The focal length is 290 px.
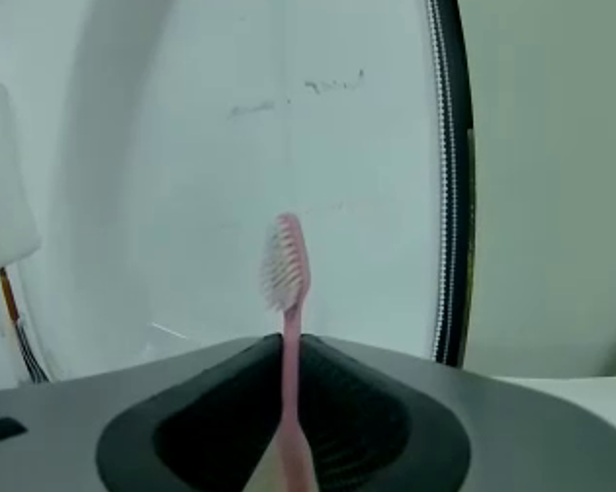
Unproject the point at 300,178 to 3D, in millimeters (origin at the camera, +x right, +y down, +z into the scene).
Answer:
(-5, -48, 206)

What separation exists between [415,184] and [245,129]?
0.136 metres

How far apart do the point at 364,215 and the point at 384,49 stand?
10.7 centimetres

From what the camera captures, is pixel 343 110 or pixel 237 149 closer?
pixel 343 110

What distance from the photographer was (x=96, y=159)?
0.342m

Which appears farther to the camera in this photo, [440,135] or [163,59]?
[163,59]

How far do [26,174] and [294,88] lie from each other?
2.613ft

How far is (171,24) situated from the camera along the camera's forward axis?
0.741ft

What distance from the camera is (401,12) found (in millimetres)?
142

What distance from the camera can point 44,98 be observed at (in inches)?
16.58

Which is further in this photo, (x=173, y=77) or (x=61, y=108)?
(x=61, y=108)

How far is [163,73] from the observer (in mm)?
245

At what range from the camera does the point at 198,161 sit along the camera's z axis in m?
0.249

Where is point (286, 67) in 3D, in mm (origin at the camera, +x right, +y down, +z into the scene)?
(-15, -128, 186)

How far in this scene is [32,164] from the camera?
0.514 metres

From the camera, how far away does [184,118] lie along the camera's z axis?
24.5 cm

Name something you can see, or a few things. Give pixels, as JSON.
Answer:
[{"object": "thin pink toothbrush", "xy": [290, 346]}]

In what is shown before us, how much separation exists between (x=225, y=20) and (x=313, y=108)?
0.395 feet
